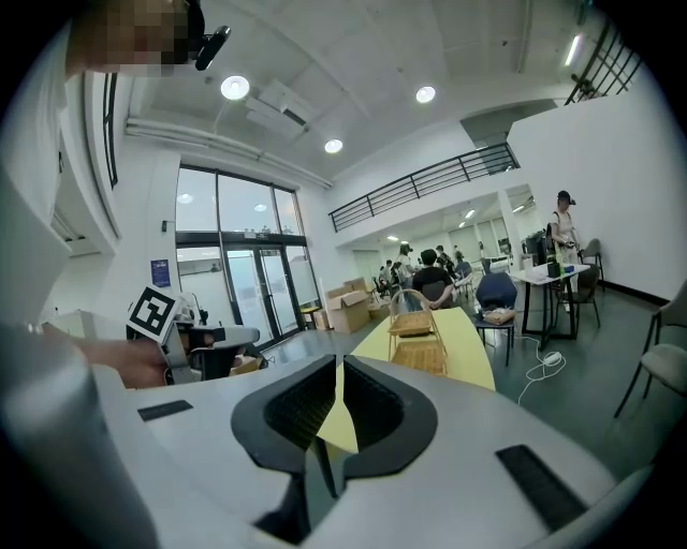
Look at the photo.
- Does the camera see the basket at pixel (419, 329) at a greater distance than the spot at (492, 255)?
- No.
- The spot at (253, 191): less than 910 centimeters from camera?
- Yes.
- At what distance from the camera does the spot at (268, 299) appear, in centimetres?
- Approximately 361 centimeters.
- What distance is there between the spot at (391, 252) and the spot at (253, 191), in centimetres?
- Approximately 566 centimeters.
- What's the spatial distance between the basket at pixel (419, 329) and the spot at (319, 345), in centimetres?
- Approximately 282 centimeters.
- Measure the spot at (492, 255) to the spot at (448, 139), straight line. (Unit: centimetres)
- Approximately 481 centimeters.
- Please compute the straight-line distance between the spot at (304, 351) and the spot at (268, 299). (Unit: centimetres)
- Approximately 151 centimeters.
